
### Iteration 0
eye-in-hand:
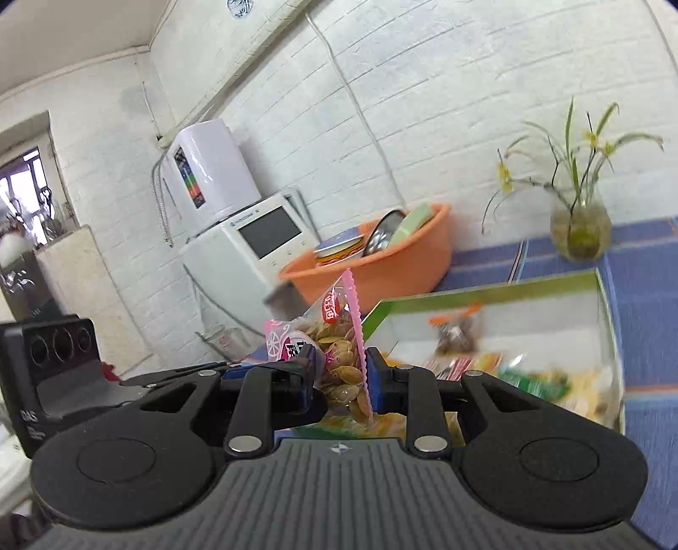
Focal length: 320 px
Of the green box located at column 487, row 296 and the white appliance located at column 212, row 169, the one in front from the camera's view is the green box.
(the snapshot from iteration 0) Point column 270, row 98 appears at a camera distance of 29 inches.
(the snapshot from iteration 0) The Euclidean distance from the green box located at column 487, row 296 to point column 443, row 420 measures 11 inches.

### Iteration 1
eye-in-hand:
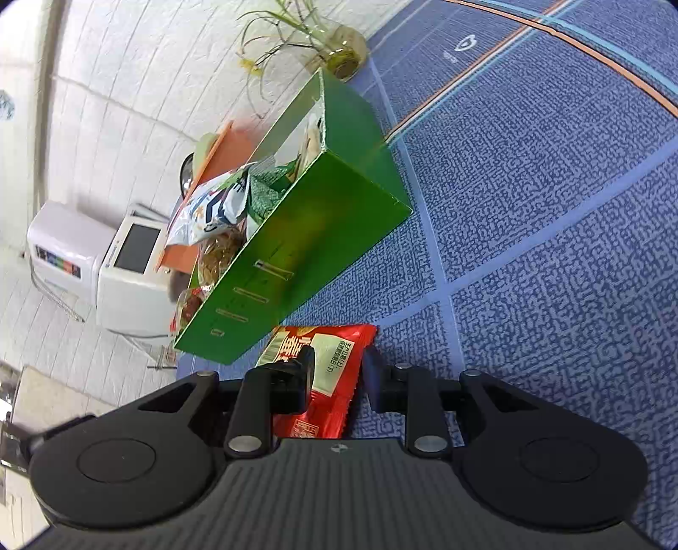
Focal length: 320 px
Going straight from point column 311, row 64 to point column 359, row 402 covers 19 inches.
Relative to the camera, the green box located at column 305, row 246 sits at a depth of 8 inches.
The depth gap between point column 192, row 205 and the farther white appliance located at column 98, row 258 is 17 inches.

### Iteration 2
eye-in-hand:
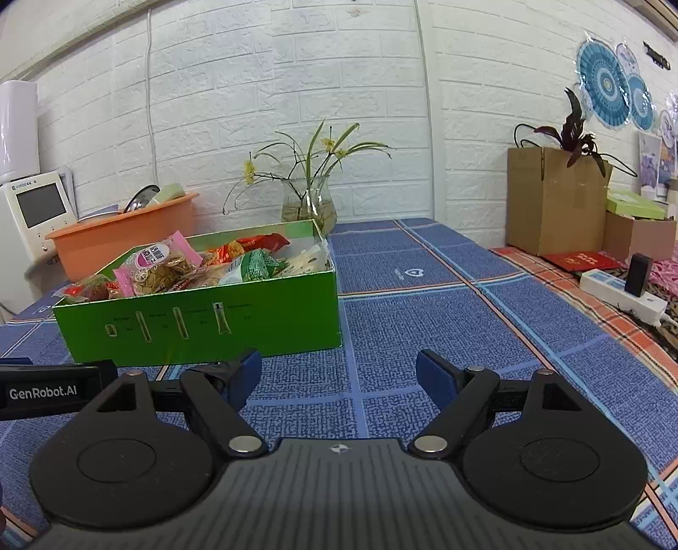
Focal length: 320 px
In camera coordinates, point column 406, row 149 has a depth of 26 inches.
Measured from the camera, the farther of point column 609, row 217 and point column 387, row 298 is point column 609, row 217.
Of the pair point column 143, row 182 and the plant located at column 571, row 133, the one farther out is point column 143, row 182.
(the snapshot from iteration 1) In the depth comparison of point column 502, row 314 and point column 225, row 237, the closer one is point column 502, row 314.
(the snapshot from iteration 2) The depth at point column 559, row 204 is 22 inches.
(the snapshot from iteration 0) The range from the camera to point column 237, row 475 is 2 inches.
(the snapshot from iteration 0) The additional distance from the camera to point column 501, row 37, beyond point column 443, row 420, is 12 inches.
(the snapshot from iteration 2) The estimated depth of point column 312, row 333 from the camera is 10 inches.
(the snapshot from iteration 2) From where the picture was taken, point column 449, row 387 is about 4 inches away.
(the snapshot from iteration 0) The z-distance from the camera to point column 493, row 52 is 15 inches.
